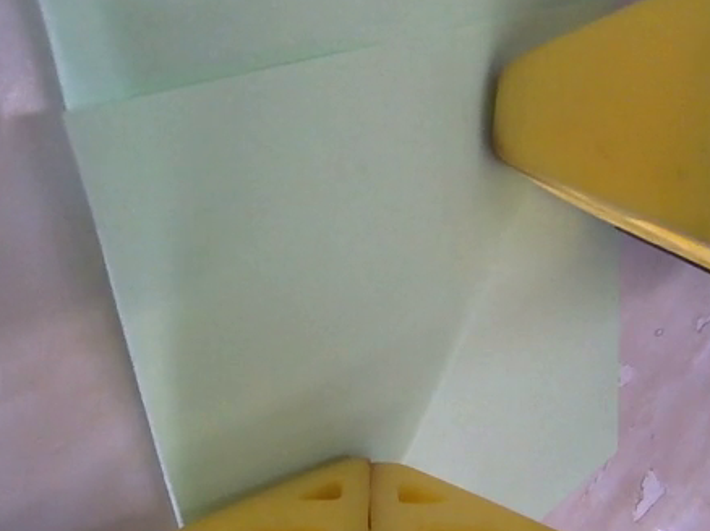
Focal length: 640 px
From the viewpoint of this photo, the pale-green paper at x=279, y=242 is 7.8 centimeters away.
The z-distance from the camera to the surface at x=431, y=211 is 9.4 centimeters.
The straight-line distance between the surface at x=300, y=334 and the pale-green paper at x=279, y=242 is 1.3 centimeters.
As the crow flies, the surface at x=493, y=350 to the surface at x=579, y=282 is 2.7 centimeters.
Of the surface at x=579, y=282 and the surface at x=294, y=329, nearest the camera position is the surface at x=294, y=329.
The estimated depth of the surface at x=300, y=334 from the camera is 8.3 centimeters.
